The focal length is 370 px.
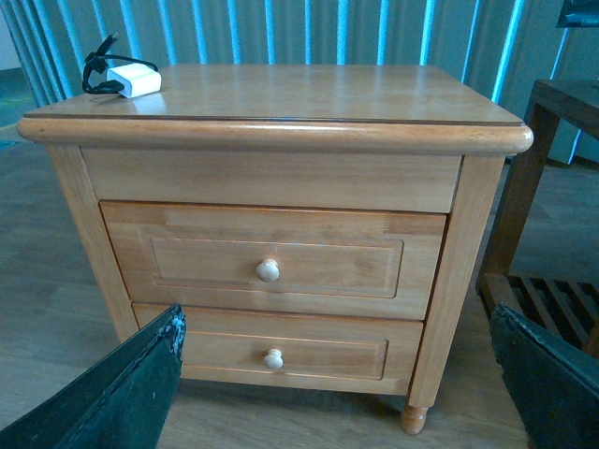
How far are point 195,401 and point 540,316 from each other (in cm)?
66.0

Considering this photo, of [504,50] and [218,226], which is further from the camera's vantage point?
[504,50]

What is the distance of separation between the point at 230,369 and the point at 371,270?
0.863ft

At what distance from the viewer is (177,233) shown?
1.346 ft

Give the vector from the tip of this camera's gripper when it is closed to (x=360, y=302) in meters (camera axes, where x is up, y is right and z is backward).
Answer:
(-0.064, 0.063, -0.337)

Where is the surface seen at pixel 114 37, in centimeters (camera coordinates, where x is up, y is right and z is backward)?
(20.0, -19.4, -38.7)

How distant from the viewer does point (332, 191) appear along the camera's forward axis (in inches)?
14.33

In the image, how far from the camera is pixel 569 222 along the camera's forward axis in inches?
44.64

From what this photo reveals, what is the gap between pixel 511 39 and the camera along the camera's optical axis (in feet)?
4.469

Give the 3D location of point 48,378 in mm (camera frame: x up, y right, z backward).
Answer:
(-278, -467, -685)

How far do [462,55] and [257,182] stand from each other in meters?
1.372

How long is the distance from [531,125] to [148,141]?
637mm

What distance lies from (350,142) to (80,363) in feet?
2.275

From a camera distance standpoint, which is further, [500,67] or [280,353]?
[500,67]

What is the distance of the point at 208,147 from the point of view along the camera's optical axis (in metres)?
0.348

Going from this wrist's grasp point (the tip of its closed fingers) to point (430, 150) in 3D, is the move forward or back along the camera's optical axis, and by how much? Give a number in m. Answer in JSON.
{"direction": "forward", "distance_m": 0.224}

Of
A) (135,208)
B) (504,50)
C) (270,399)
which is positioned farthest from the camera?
(504,50)

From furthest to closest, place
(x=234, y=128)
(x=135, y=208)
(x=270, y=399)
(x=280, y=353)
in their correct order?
(x=270, y=399)
(x=280, y=353)
(x=135, y=208)
(x=234, y=128)

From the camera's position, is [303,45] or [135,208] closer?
[135,208]

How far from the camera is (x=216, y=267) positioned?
43.0 centimetres

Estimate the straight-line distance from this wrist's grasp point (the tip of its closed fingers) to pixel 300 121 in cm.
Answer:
25.6

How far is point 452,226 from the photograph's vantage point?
0.371 meters

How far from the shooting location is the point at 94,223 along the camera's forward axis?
412mm

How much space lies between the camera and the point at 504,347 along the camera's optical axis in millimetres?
94

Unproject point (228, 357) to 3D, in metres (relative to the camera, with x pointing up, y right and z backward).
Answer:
(-0.178, -0.098, -0.514)

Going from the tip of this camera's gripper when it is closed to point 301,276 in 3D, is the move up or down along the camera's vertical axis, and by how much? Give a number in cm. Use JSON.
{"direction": "down", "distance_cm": 3.1}

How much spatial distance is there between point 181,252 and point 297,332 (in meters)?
0.176
